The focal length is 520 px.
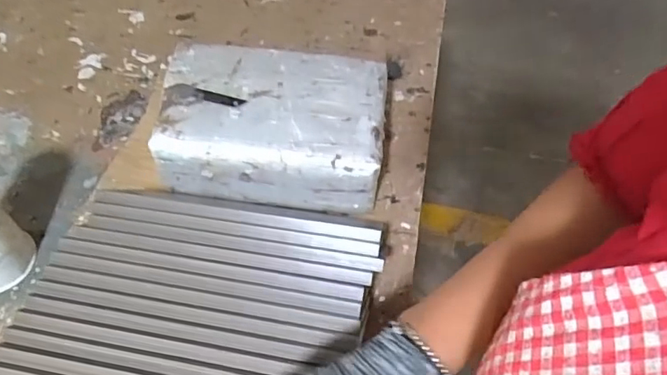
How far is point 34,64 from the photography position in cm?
83.0

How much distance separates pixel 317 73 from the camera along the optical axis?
2.211 feet

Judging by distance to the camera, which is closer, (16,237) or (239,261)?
(239,261)

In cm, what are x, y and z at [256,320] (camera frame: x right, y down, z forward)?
(-6.6, 11.5, 45.3)

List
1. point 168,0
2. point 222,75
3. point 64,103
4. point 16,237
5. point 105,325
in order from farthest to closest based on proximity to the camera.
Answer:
point 168,0, point 64,103, point 222,75, point 16,237, point 105,325

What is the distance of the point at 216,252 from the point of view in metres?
0.50

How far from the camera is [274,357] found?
1.419ft

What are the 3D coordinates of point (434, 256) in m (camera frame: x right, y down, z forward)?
(0.322, 0.220, 1.668)

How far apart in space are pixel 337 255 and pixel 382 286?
10.9cm

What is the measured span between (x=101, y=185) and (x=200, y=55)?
0.21 metres

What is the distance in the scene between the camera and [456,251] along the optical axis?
167.1cm

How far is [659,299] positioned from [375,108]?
485mm

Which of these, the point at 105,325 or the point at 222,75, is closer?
the point at 105,325

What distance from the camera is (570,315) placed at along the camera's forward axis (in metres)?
0.20

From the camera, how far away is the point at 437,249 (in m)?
1.68

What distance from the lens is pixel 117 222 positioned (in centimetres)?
52.7

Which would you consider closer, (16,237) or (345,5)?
(16,237)

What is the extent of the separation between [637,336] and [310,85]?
52.8 cm

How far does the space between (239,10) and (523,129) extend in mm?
1530

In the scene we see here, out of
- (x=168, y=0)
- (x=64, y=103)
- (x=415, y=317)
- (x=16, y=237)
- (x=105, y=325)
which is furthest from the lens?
(x=168, y=0)

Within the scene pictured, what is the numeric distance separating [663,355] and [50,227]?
0.66 metres

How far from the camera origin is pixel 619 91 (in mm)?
2426

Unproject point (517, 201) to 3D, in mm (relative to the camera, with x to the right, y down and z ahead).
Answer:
(629, 47, 1793)
